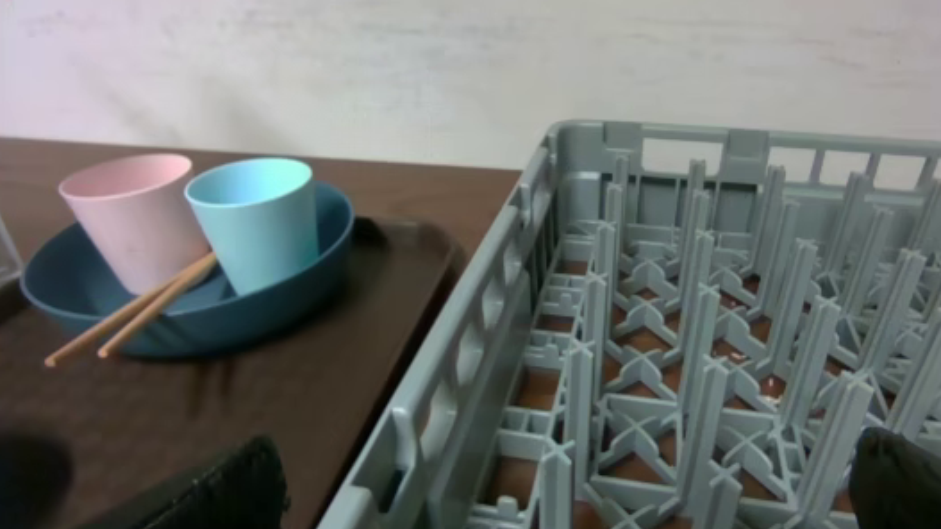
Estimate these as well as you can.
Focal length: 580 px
Which side of the image is free of the pinkish-white cup at (124, 195), right or left? Return JSON.
Answer: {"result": "right"}
Which side of centre would the pinkish-white cup at (124, 195) appear on in a copy of this photo wrongly mirrored left-to-right once, left or right? Return JSON.
Answer: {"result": "right"}
